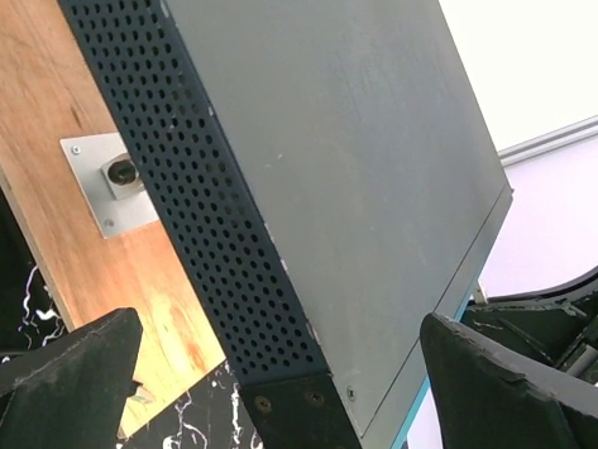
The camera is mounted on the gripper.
Relative to the camera, the spot at pixel (587, 213) sits at a depth of 90.3 cm.
The camera is separated from the spot at pixel (10, 372) by 8.9 cm.
Between the spot at pixel (572, 81) and the spot at pixel (328, 387), the nearer to the camera turns out to be the spot at pixel (328, 387).
Between the spot at pixel (56, 80) and the spot at pixel (276, 55), the nearer to the camera turns out to be the spot at pixel (276, 55).
Seen from the camera, the spot at pixel (245, 447) lies at a depth of 54.6 cm.
The distance from the spot at pixel (276, 55) to the spot at pixel (245, 447) is 47.6 cm.
